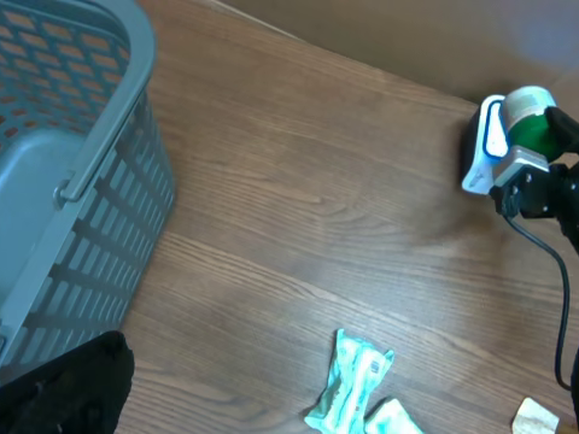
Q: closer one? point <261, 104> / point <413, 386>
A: point <413, 386>
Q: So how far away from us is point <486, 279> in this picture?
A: 53.0 cm
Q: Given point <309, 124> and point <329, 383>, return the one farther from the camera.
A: point <309, 124>
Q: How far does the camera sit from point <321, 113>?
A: 61.3 cm
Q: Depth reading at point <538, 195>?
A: 39.7 cm
